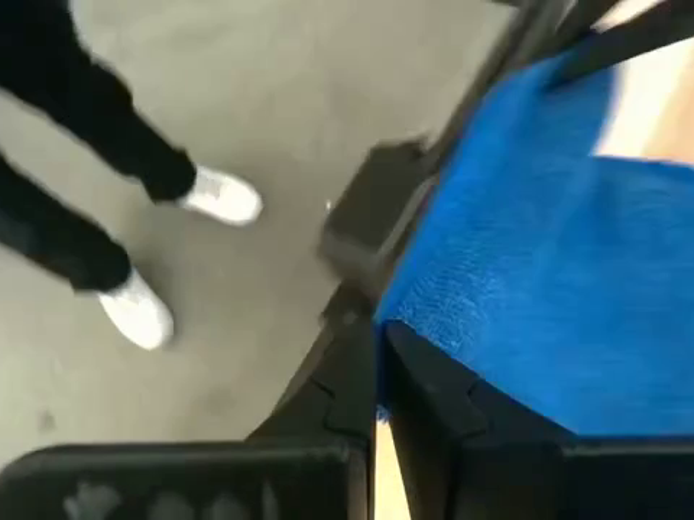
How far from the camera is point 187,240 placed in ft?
3.907

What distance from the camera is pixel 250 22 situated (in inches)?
55.86

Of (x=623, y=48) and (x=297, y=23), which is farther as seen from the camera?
(x=297, y=23)

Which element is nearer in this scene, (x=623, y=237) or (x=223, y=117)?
(x=623, y=237)

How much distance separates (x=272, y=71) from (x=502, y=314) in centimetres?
132.6

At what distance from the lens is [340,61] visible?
1.318 metres

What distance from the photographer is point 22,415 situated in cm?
110.8

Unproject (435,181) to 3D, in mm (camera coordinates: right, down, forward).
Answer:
(31, -27, 163)

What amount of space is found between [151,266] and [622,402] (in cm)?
117.9

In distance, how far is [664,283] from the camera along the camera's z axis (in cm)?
16.9

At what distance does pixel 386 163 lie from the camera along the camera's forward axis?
165mm

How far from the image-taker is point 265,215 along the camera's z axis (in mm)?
1188

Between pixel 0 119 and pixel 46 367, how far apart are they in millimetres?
841

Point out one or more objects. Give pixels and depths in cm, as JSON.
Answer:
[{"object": "blue towel", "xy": [463, 296], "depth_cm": 16.2}]

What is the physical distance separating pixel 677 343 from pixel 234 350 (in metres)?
1.017

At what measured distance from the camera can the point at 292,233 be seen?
116.7cm

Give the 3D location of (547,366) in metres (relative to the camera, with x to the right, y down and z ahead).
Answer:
(0.070, 0.037, 0.163)

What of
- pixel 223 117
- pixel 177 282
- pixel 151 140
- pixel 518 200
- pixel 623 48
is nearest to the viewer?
pixel 623 48
